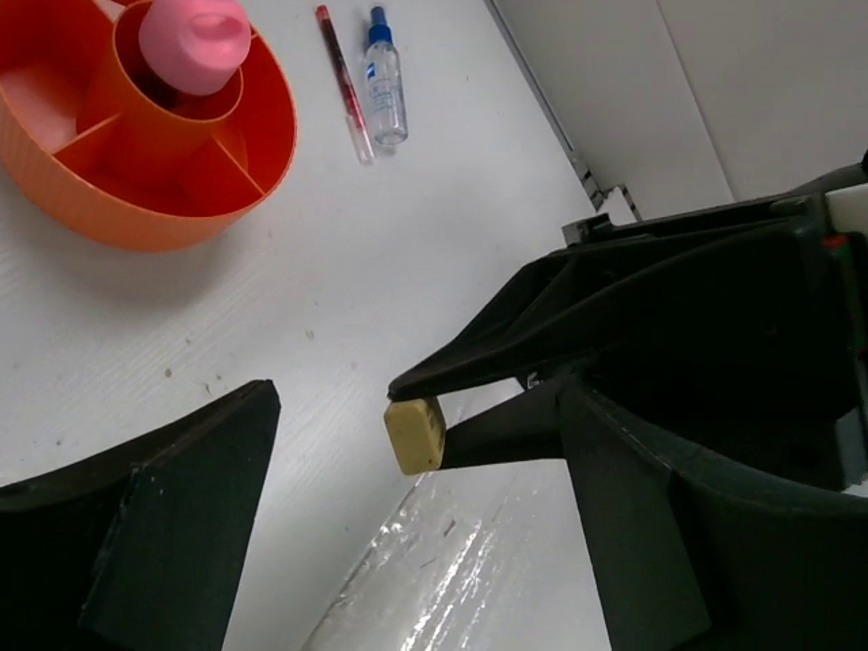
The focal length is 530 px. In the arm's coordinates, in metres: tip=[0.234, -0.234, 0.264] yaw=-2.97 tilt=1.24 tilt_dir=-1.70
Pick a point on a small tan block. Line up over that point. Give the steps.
Small tan block: pixel (414, 421)
Where the gripper would land: (168, 431)
Offset right in the picture: about 0.010 m
Offset up in the picture: about -0.007 m
Picture right, in the arm's axes = (cos(yaw), sin(yaw)) = (cos(-2.97), sin(-2.97)) = (-0.985, -0.171)
Picture up, in the arm's axes = (-sin(yaw), cos(yaw)) = (0.171, -0.985)
Move = offset right * picture right + offset up * picture up = 0.010 * (-0.985, -0.171) + (-0.007) * (0.171, -0.985) = (-0.011, 0.005) m
New position = tip + move = (0.234, -0.234) + (-0.011, 0.005) = (0.223, -0.229) m
Length of the move = sqrt((-0.011)^2 + 0.005^2) = 0.012 m
Already lined up (within 0.02 m)? 0.012 < 0.02, so yes
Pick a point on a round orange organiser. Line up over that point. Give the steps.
Round orange organiser: pixel (143, 172)
Where the gripper would land: (168, 431)
Offset right in the picture: about -0.043 m
Offset up in the picture: about 0.142 m
Picture right, in the arm's axes = (cos(yaw), sin(yaw)) = (cos(-2.97), sin(-2.97)) = (-0.985, -0.171)
Picture up, in the arm's axes = (-sin(yaw), cos(yaw)) = (0.171, -0.985)
Move = offset right * picture right + offset up * picture up = -0.043 * (-0.985, -0.171) + 0.142 * (0.171, -0.985) = (0.067, -0.133) m
New position = tip + move = (0.234, -0.234) + (0.067, -0.133) = (0.301, -0.367) m
Length of the move = sqrt(0.067^2 + (-0.133)^2) = 0.149 m
Already lined up (within 0.02 m)? 0.149 >= 0.02, so no
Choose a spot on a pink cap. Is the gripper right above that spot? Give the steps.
Pink cap: pixel (194, 41)
Where the gripper would land: (168, 431)
Offset right in the picture: about -0.048 m (as if seen from straight overhead; perspective puts the point's pixel right of the landing spot)
Offset up in the picture: about 0.158 m
Picture right, in the arm's axes = (cos(yaw), sin(yaw)) = (cos(-2.97), sin(-2.97)) = (-0.985, -0.171)
Picture up, in the arm's axes = (-sin(yaw), cos(yaw)) = (0.171, -0.985)
Move = offset right * picture right + offset up * picture up = -0.048 * (-0.985, -0.171) + 0.158 * (0.171, -0.985) = (0.074, -0.147) m
New position = tip + move = (0.234, -0.234) + (0.074, -0.147) = (0.308, -0.381) m
Length of the move = sqrt(0.074^2 + (-0.147)^2) = 0.165 m
Lined up (within 0.02 m)? 0.165 >= 0.02, so no
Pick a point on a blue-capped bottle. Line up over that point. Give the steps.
Blue-capped bottle: pixel (387, 114)
Where the gripper would land: (168, 431)
Offset right in the picture: about 0.145 m
Offset up in the picture: about 0.285 m
Picture right, in the arm's axes = (cos(yaw), sin(yaw)) = (cos(-2.97), sin(-2.97)) = (-0.985, -0.171)
Picture up, in the arm's axes = (-sin(yaw), cos(yaw)) = (0.171, -0.985)
Move = offset right * picture right + offset up * picture up = 0.145 * (-0.985, -0.171) + 0.285 * (0.171, -0.985) = (-0.094, -0.306) m
New position = tip + move = (0.234, -0.234) + (-0.094, -0.306) = (0.140, -0.540) m
Length of the move = sqrt((-0.094)^2 + (-0.306)^2) = 0.320 m
Already lined up (within 0.02 m)? 0.320 >= 0.02, so no
